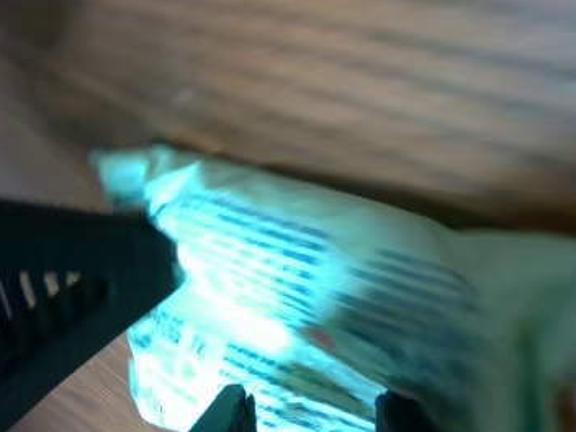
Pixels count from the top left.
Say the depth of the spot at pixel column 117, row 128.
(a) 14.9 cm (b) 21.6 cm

a

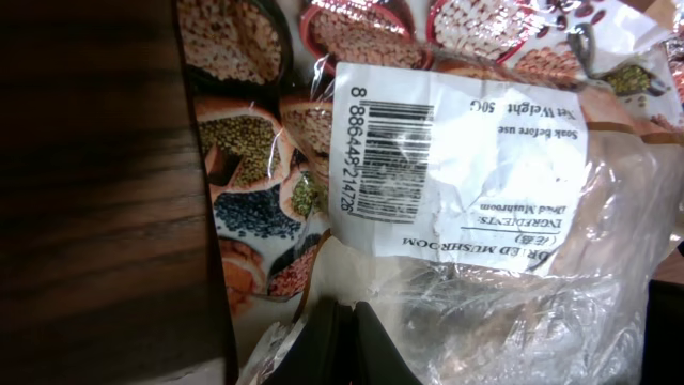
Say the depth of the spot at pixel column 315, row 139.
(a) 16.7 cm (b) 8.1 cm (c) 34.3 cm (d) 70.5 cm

b

